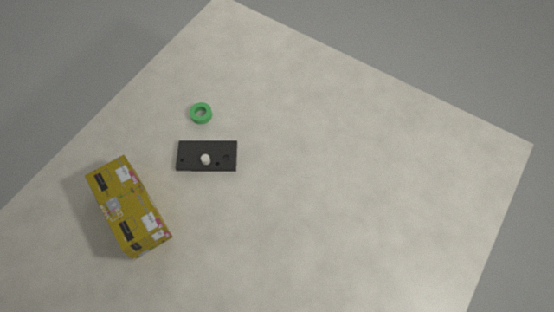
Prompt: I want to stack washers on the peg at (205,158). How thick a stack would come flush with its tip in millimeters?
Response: 17

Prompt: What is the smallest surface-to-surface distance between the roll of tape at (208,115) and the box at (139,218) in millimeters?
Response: 195

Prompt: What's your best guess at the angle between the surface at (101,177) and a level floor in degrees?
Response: 0

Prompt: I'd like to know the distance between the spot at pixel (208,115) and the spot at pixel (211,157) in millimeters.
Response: 123

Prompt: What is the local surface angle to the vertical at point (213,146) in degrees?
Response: 90

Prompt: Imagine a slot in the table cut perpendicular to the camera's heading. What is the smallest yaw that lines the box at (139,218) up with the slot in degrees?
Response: 56

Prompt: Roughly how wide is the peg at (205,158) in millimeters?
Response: 21

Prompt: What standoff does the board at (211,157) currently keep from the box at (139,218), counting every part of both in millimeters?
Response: 85

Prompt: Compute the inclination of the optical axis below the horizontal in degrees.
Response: 63

